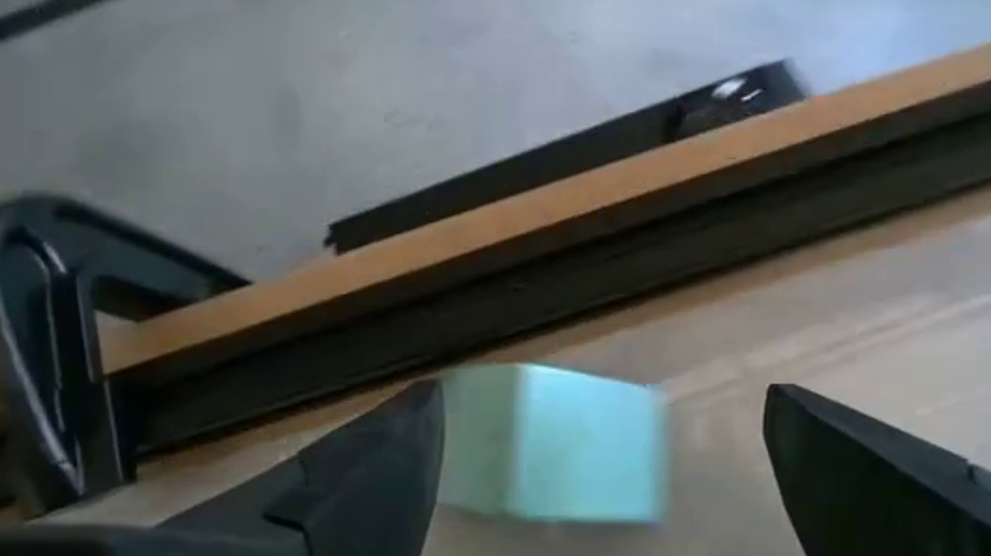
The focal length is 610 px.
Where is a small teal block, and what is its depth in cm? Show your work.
Location: (553, 452)
Edge pixels: (551, 520), (556, 370)
Size in the image = √((556 − 551)² + (520 − 370)²) = 150 px
Physical size ≈ 3.0 cm
Distance from the camera = focal length × physical size ÷ size in the image = 610 × 3.0 ÷ 150 = 12.2 cm
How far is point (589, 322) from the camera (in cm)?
15.4
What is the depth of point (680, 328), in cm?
15.0
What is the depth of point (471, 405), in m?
0.133
